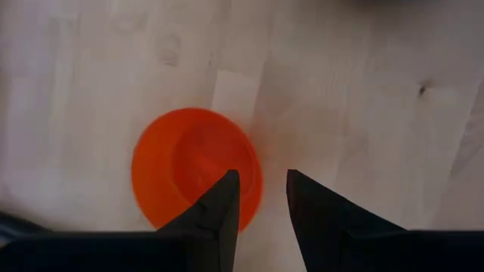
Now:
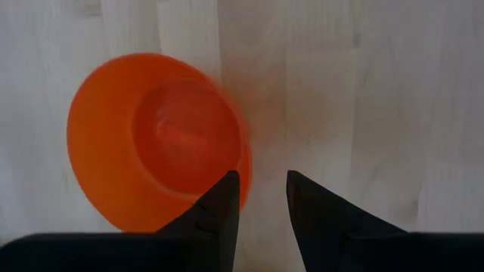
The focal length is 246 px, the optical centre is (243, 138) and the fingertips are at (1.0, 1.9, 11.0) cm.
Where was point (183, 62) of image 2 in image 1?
[222, 115]
